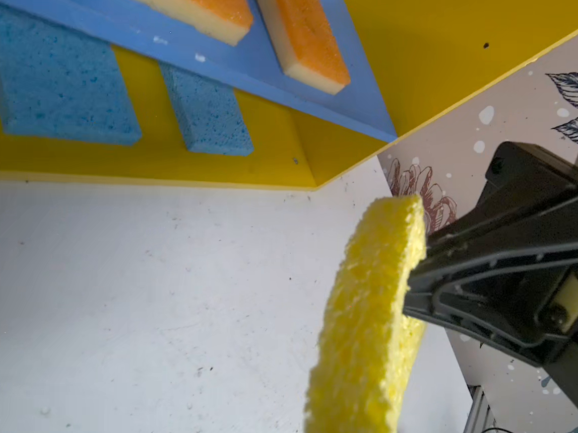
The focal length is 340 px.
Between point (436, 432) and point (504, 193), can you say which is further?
point (436, 432)

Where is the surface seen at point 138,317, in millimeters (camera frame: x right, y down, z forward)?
(-104, 68, 267)

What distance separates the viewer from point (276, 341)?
342mm

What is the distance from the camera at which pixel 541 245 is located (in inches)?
3.74

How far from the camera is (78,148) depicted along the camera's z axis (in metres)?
0.273

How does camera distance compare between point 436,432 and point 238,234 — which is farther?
point 436,432

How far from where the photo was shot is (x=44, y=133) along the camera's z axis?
0.813 ft

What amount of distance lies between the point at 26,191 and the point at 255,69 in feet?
0.534

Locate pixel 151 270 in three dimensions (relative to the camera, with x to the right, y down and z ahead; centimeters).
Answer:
(-10.2, 3.9, 28.7)

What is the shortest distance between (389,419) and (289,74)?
0.232 metres

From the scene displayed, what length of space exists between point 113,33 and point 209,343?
21.5cm

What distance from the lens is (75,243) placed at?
0.259 metres

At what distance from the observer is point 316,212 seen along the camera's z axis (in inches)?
18.92

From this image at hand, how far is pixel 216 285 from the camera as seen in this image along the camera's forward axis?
0.321 meters

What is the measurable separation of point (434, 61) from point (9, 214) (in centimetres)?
39.4

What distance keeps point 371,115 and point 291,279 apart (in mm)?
193

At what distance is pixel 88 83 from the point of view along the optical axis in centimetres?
28.0

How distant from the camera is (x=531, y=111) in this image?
587 mm

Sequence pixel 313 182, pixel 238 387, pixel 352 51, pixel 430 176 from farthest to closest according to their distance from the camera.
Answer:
pixel 430 176, pixel 313 182, pixel 352 51, pixel 238 387

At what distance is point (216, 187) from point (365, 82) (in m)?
0.198

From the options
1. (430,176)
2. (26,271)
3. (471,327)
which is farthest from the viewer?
(430,176)

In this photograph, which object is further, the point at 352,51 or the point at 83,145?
the point at 352,51

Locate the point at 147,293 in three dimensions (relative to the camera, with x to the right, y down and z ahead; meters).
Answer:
(-0.102, 0.055, 0.278)
